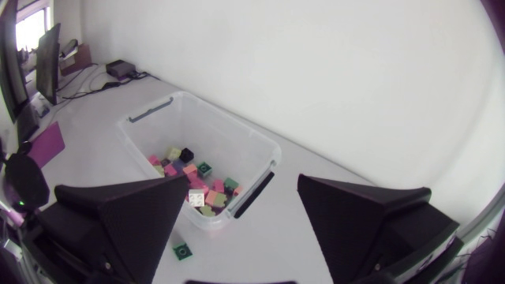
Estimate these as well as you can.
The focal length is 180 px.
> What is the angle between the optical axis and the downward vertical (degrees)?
Approximately 48°.
